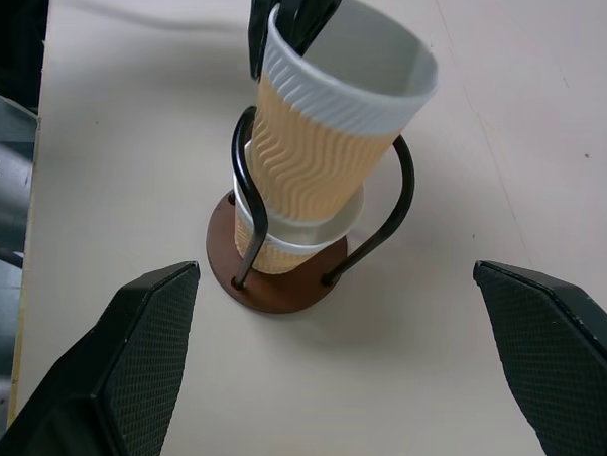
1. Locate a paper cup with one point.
327,115
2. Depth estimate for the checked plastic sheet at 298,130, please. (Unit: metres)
This photo doesn't show any checked plastic sheet.
